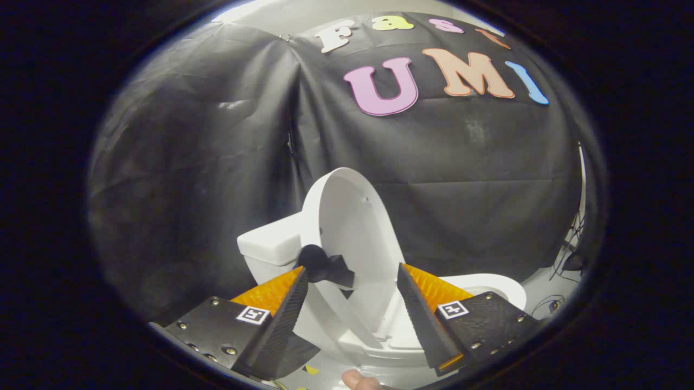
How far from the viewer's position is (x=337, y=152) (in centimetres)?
69.8

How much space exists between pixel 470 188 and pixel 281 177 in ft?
2.163

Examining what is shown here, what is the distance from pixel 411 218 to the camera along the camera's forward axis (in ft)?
2.137

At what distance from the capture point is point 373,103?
1.957 ft

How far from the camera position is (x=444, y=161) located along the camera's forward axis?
54.7 centimetres

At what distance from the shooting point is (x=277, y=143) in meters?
0.555

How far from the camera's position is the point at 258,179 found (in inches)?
19.48

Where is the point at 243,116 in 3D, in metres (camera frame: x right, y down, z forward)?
(-0.376, -0.340, 0.463)

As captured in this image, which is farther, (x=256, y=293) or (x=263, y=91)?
(x=263, y=91)

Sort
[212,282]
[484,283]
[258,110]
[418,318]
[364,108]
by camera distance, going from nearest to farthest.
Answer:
[418,318] → [484,283] → [212,282] → [258,110] → [364,108]

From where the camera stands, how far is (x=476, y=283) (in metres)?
0.303

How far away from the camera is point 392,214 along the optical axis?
0.681 m

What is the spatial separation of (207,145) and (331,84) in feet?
1.961

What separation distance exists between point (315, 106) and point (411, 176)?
0.527 m

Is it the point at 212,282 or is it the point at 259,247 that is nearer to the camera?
the point at 259,247

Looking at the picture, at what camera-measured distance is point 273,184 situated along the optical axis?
536 millimetres

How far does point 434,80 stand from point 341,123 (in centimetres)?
43.6

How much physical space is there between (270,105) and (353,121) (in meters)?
0.339

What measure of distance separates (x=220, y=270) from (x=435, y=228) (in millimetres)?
768

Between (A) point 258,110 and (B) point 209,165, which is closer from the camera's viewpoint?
(B) point 209,165

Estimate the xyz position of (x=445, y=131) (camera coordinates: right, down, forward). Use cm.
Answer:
(32.9, -28.6, 51.7)

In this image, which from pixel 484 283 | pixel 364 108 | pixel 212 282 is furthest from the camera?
pixel 364 108

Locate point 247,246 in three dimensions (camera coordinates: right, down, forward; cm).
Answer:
(-14.1, 6.9, 20.4)
